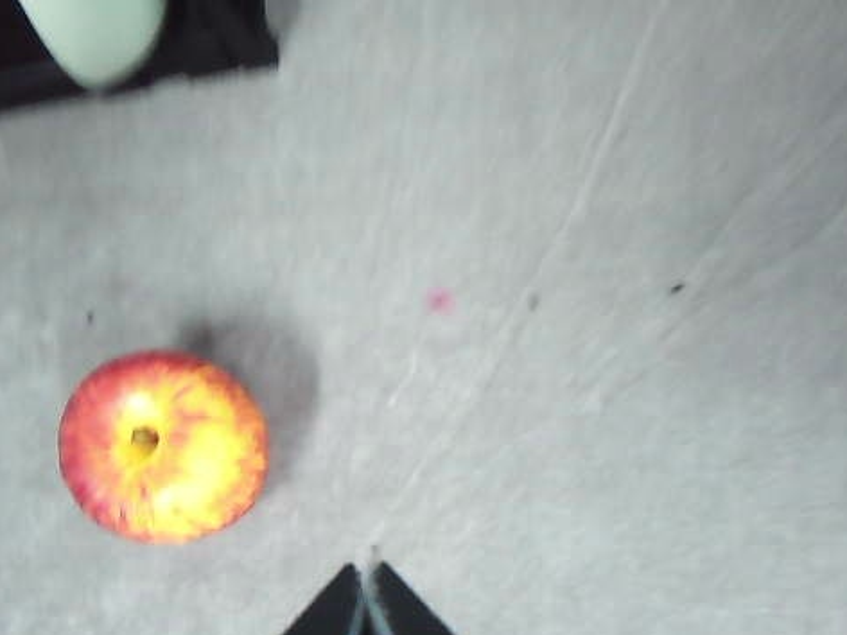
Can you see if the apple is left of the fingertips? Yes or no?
yes
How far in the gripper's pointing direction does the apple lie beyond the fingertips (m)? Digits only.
0.155
